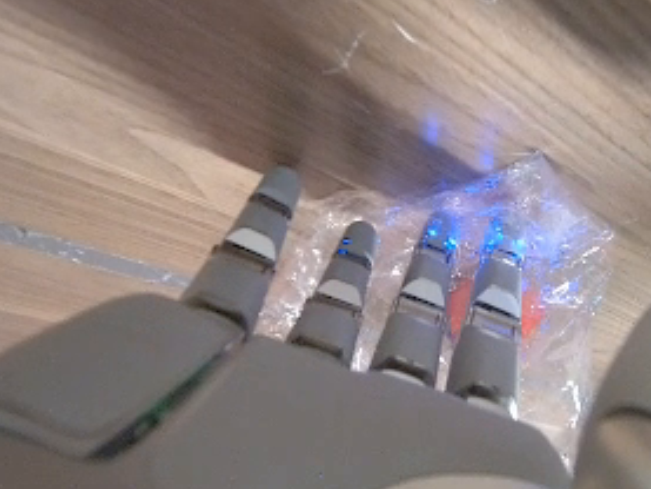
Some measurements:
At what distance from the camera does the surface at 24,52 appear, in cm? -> 16.8 centimetres.
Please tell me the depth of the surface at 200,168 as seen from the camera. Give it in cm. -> 20.4 centimetres.
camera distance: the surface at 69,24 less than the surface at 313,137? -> Yes.
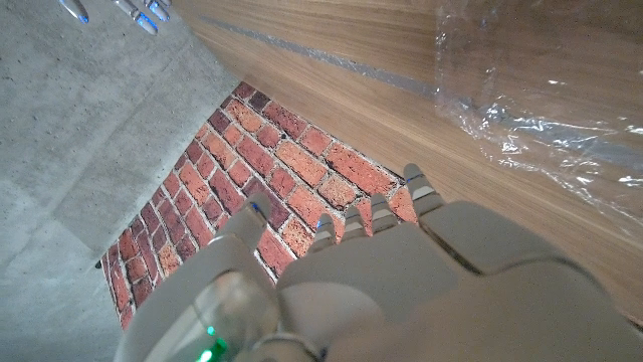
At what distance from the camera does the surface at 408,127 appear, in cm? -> 30.1 centimetres.
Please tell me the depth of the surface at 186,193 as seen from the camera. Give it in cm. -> 77.0 centimetres.
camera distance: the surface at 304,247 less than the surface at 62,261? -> Yes.
